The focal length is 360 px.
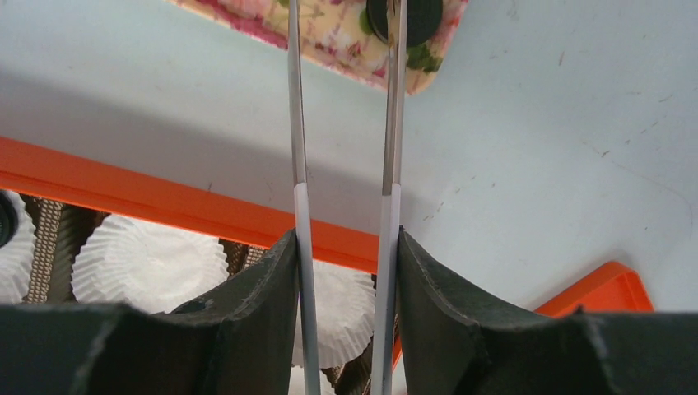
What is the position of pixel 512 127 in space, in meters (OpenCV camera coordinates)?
(0.118, -0.051, 0.261)

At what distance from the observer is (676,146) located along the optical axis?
293mm

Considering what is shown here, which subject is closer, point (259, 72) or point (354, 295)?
point (259, 72)

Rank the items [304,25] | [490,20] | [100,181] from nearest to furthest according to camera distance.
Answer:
[100,181] < [304,25] < [490,20]

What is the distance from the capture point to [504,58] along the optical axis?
0.245 m

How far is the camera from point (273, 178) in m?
0.240

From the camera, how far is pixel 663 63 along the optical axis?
0.880 ft

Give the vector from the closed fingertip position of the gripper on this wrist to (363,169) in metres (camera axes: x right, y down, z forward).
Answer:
(0.009, -0.036, 0.100)

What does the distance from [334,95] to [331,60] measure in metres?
0.023

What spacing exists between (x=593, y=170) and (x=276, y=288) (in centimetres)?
29.5

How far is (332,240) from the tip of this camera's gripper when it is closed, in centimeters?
7.7

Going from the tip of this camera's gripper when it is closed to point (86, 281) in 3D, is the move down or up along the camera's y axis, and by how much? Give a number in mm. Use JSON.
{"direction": "down", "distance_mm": 36}

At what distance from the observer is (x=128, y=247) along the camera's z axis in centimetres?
22.8

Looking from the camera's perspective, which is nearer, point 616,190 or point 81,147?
point 81,147

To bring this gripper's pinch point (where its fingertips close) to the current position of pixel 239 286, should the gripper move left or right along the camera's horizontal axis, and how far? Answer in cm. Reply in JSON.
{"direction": "left", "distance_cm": 2.6}

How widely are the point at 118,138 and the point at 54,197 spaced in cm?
6.2

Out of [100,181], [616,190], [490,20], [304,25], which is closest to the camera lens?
[100,181]

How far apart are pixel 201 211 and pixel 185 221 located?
0.016 m

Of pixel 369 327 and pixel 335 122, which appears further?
pixel 369 327

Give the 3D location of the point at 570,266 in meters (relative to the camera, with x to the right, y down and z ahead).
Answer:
(0.192, 0.060, 0.310)

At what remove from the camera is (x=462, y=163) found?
0.262 meters

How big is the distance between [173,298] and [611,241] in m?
0.360

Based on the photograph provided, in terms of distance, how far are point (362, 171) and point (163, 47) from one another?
144 mm

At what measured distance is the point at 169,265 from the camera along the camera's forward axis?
0.779 feet

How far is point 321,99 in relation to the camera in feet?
0.757

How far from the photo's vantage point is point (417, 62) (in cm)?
23.0

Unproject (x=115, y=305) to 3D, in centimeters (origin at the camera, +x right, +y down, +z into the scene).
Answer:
(-2.3, 1.1, 3.5)
